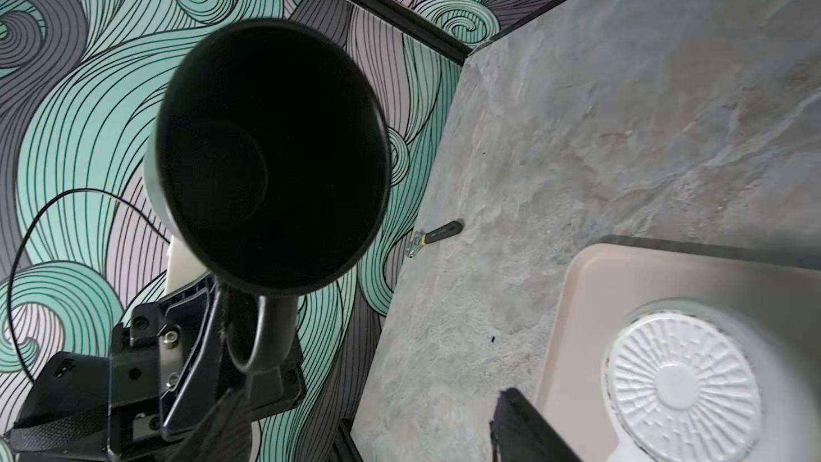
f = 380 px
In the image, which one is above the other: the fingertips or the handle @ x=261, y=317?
the handle @ x=261, y=317
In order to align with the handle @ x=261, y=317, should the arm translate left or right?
left
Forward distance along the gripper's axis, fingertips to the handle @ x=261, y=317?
about 1.8 in
